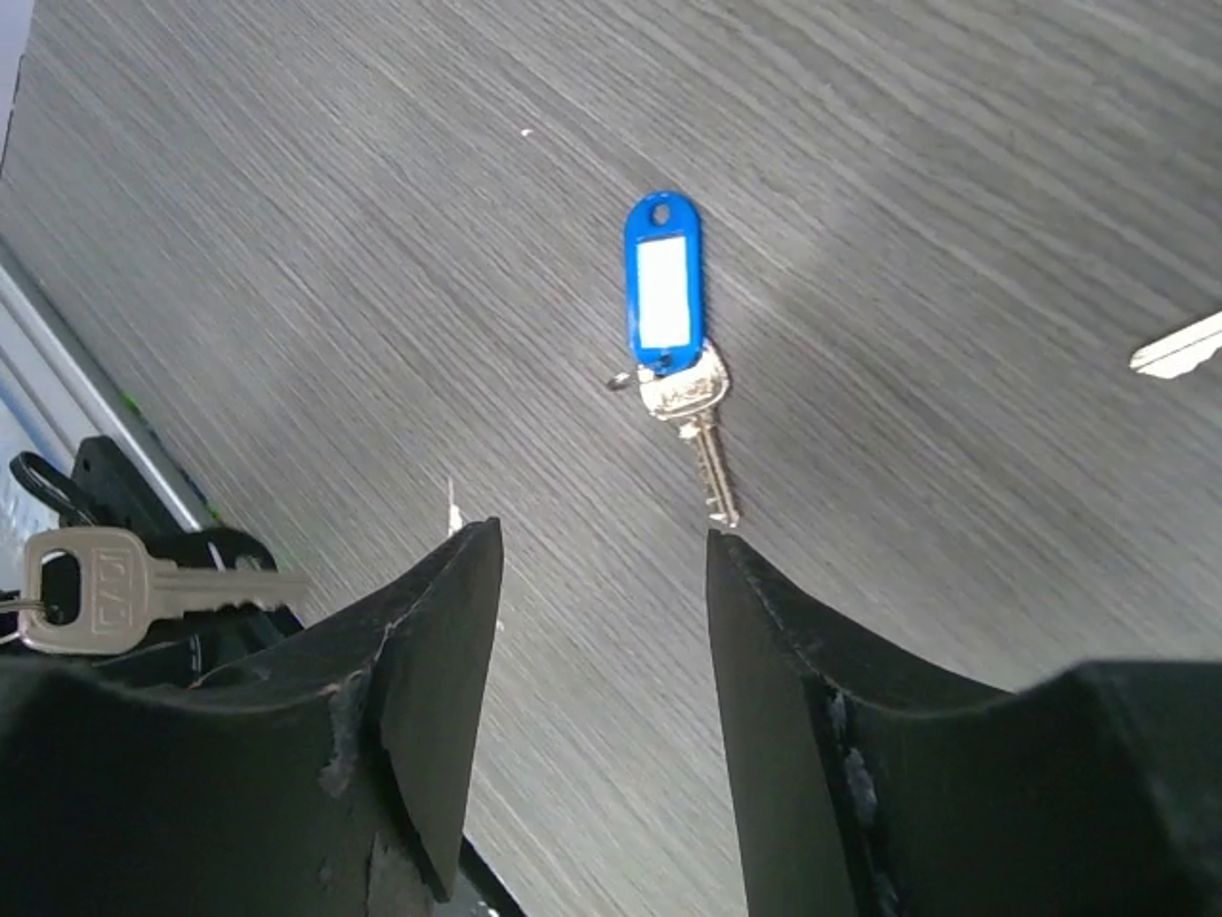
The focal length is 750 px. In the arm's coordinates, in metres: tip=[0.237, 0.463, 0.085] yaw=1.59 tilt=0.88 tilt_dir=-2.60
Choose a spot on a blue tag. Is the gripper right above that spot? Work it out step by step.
Blue tag: at (663, 224)
Spot straight below the gripper: (725, 496)
Offset right in the picture ≈ -0.019 m
Offset up in the picture ≈ 0.072 m
Picture right, in the arm's axes = (cos(yaw), sin(yaw)) = (cos(1.59), sin(1.59)) = (-0.019, 1.000)
Picture up, in the arm's axes = (-sin(yaw), cos(yaw)) = (-1.000, -0.019)
Move = offset right × picture right + offset up × picture up = -0.019 × (-0.019, 1.000) + 0.072 × (-1.000, -0.019) = (-0.072, -0.020) m
Target = tip + move = (0.237, 0.463) + (-0.072, -0.020) = (0.165, 0.443) m
Distance to move = √((-0.072)² + (-0.020)²) = 0.075 m
Lined up (within 0.02 m)? 0.075 ≥ 0.02, so no
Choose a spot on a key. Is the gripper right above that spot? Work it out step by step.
Key: at (100, 631)
Spot straight below the gripper: (725, 496)
Offset right in the picture ≈ -0.209 m
Offset up in the picture ≈ -0.061 m
Picture right, in the arm's axes = (cos(yaw), sin(yaw)) = (cos(1.59), sin(1.59)) = (-0.019, 1.000)
Picture up, in the arm's axes = (-sin(yaw), cos(yaw)) = (-1.000, -0.019)
Move = offset right × picture right + offset up × picture up = -0.209 × (-0.019, 1.000) + (-0.061) × (-1.000, -0.019) = (0.065, -0.208) m
Target = tip + move = (0.237, 0.463) + (0.065, -0.208) = (0.302, 0.255) m
Distance to move = √(0.065² + (-0.208)²) = 0.218 m
Lined up (within 0.02 m)? 0.218 ≥ 0.02, so no
